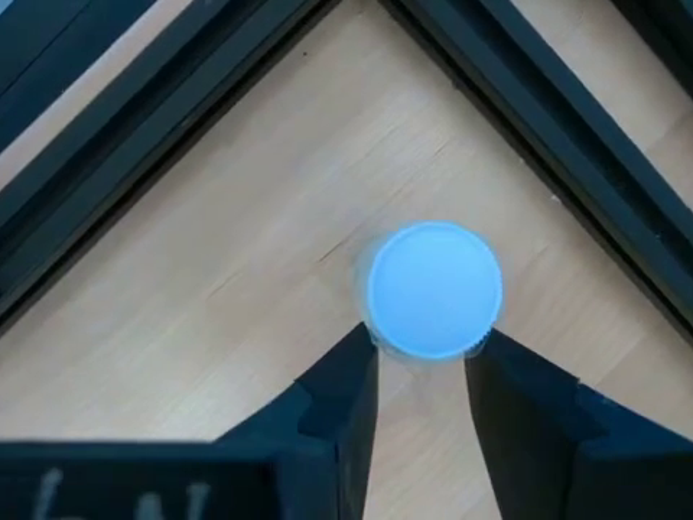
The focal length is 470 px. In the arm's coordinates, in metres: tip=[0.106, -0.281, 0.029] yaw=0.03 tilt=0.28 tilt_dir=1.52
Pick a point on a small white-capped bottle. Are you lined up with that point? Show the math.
Small white-capped bottle: at (433, 289)
Going straight down, the gripper lands at: (432, 339)
Offset right in the image ≈ -0.003 m
Offset up in the image ≈ 0.015 m
Image right, in the arm's axes = (cos(yaw), sin(yaw)) = (cos(0.03), sin(0.03)) = (1.000, 0.030)
Image up, in the arm's axes = (-sin(yaw), cos(yaw)) = (-0.030, 1.000)
Move = offset right × image right + offset up × image up = -0.003 × (1.000, 0.030) + 0.015 × (-0.030, 1.000) = (-0.003, 0.015) m
Goal = tip + move = (0.106, -0.281) + (-0.003, 0.015) = (0.103, -0.266) m
Distance to move = √((-0.003)² + 0.015²) = 0.015 m
Lined up (within 0.02 m)? 0.015 < 0.02, so yes
